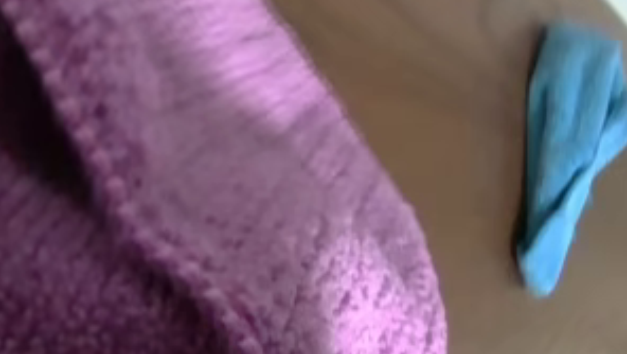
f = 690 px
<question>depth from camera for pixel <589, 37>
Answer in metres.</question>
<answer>Looks like 0.501 m.</answer>
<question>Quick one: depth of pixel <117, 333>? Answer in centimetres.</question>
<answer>I'd say 8.8 cm.</answer>
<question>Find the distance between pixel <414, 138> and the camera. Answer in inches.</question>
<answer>13.9 in or so.</answer>
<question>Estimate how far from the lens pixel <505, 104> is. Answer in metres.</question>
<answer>0.460 m, roughly.</answer>
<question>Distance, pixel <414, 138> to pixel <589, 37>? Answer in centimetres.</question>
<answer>They're about 22.4 cm apart.</answer>
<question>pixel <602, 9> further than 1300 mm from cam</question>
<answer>No.</answer>
